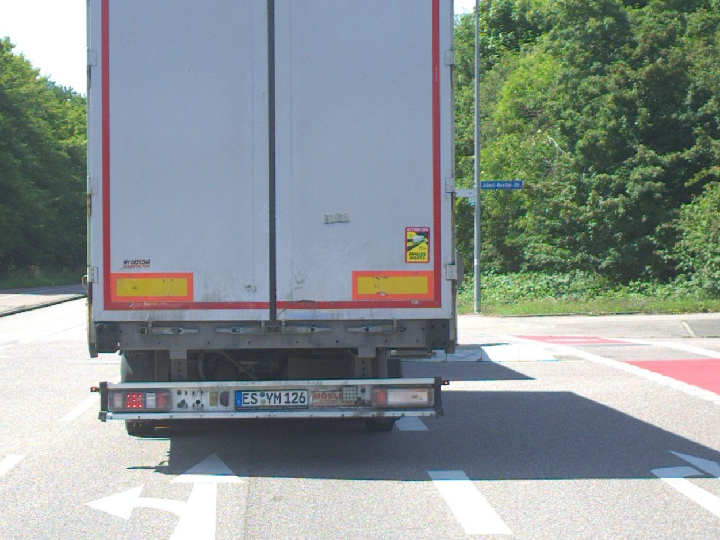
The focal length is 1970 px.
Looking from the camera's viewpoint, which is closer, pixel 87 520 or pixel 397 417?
pixel 87 520

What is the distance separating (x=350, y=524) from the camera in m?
11.1

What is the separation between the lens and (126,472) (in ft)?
44.0

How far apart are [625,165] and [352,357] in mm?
36545

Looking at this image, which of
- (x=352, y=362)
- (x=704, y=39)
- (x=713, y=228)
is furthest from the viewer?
(x=704, y=39)

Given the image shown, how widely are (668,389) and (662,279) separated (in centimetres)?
3103

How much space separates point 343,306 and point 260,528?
8.28ft

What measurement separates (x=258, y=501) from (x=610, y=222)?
128ft

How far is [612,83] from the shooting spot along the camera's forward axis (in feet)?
168

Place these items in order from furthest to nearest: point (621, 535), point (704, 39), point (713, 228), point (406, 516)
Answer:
1. point (704, 39)
2. point (713, 228)
3. point (406, 516)
4. point (621, 535)

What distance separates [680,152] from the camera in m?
49.9

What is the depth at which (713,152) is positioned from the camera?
48633 millimetres

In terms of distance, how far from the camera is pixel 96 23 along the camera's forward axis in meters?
13.0

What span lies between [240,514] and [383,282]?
7.57 ft

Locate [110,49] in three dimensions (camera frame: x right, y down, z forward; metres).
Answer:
(-1.62, -1.43, 12.82)

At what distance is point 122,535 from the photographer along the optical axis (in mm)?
10737

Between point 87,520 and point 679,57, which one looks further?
point 679,57

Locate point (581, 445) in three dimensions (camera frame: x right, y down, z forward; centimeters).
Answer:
(172, 136, 1536)

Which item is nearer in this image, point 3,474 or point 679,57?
point 3,474

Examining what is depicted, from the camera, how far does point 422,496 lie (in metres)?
12.7

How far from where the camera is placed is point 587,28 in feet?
174

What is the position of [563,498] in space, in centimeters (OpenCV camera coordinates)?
(127, 141, 1226)

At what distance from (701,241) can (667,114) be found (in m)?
5.18
